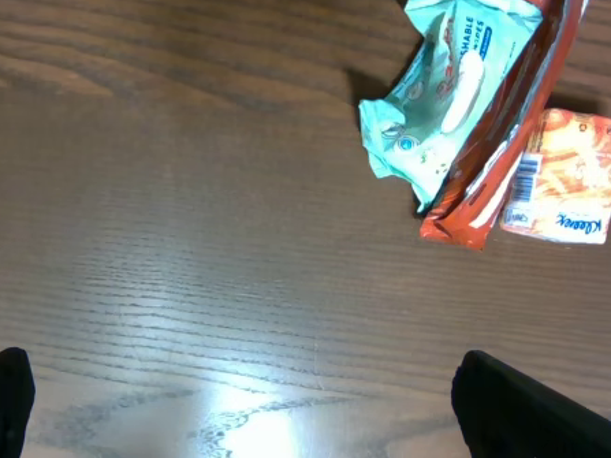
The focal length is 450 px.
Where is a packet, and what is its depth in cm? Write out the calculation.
Position in the image: (566, 182)
Edges: (550, 240), (582, 115)
Size in pixels = sqrt((582 - 550)**2 + (240 - 115)**2) = 129 px
Actual size ~ 7.2 cm
Distance from the camera = focal length * actual size / size in pixels = 450 * 7.2 / 129 = 25.1 cm
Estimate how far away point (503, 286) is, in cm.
29.0
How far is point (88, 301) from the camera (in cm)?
28.1
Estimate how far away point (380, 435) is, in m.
0.300
